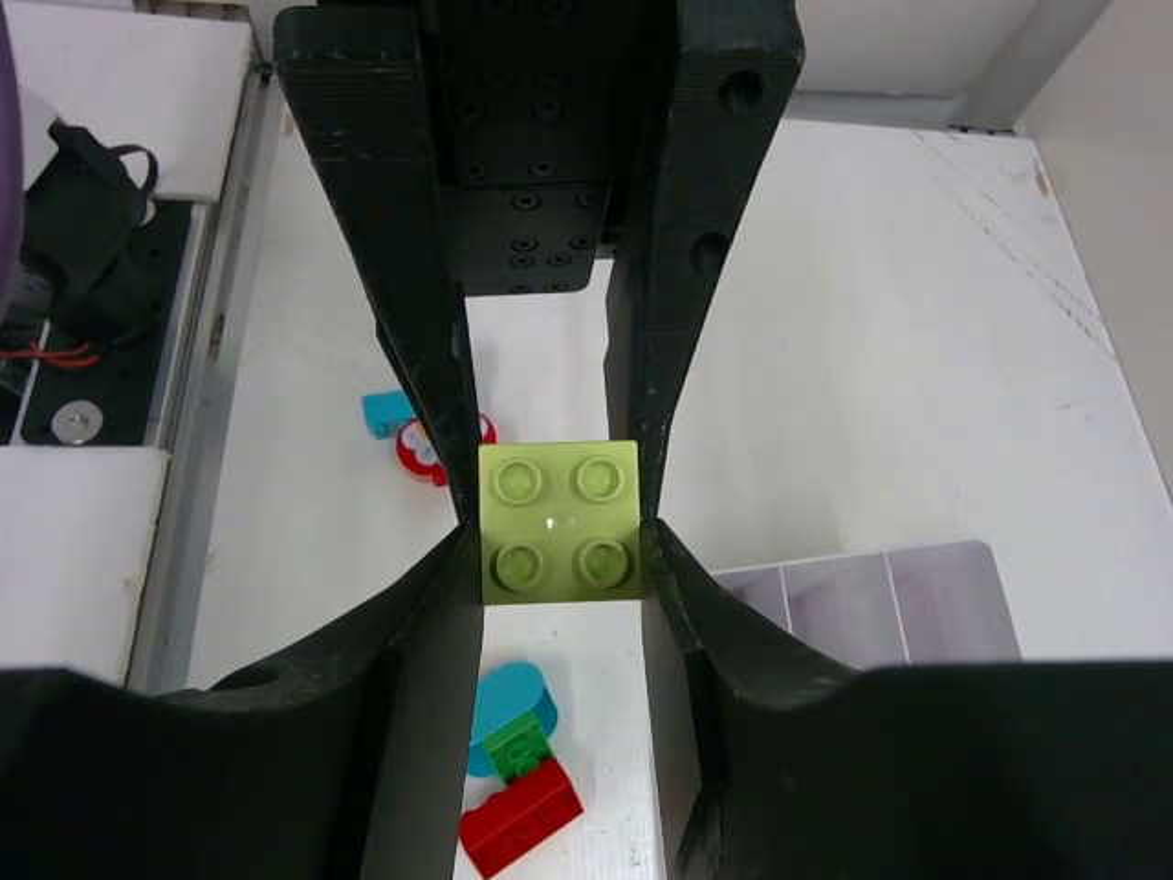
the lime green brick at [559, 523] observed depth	143 mm
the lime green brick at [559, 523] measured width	31 mm
